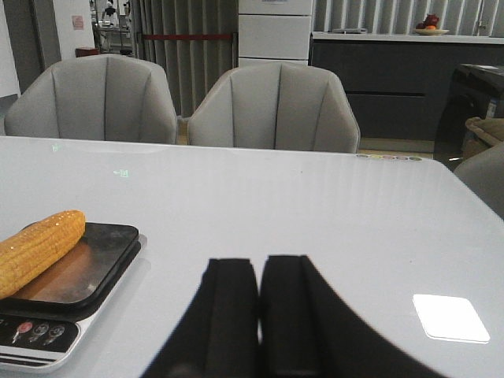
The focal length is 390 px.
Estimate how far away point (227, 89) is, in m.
1.155
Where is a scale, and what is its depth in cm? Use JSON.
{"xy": [46, 318], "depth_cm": 34.2}
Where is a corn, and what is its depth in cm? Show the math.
Location: (28, 252)
Edges: (22, 230), (49, 266)
Span in pixels = √((49 − 22)² + (266 − 230)²) = 45 px
Actual span ≈ 4.3 cm
Depth = focal length × actual span / span in pixels = 390 × 4.3 / 45 = 37.3 cm
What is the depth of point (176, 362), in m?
0.066
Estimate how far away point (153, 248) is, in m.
0.494
